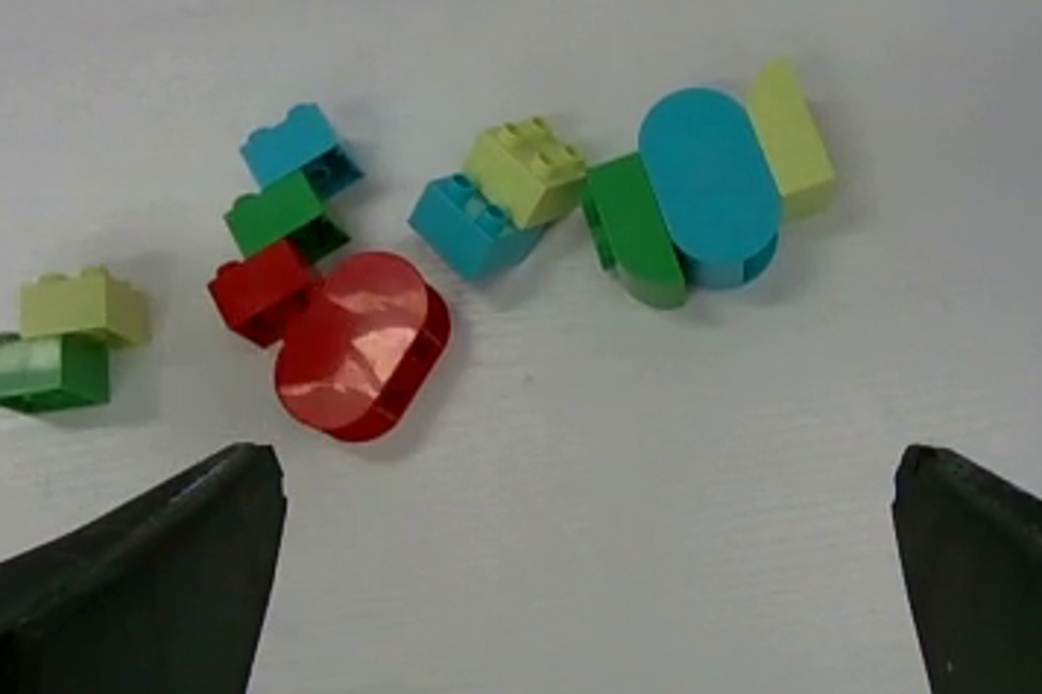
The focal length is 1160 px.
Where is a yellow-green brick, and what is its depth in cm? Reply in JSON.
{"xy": [777, 101], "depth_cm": 38.1}
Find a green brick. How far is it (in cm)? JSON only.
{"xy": [27, 373], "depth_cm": 38.7}
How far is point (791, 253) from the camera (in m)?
0.400
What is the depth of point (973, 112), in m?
0.405
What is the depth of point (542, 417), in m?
0.395
